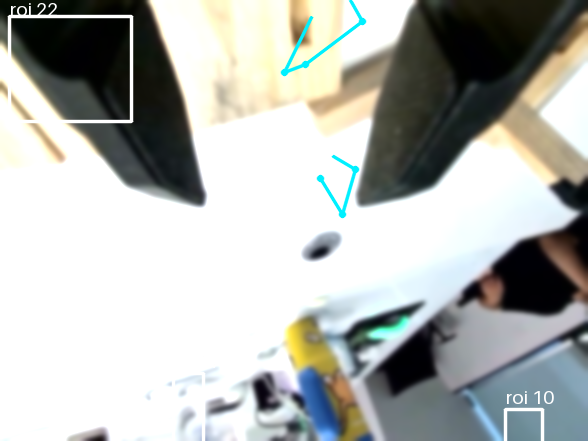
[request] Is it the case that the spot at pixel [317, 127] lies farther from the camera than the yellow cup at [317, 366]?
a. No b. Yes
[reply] a
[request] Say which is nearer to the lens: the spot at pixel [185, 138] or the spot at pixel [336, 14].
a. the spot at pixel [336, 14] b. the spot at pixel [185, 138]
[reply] b
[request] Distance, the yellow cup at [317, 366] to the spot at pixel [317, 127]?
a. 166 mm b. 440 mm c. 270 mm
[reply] b
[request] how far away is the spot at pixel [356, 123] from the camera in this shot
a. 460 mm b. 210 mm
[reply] b
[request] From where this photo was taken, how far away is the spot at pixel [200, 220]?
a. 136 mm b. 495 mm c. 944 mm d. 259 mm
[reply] d
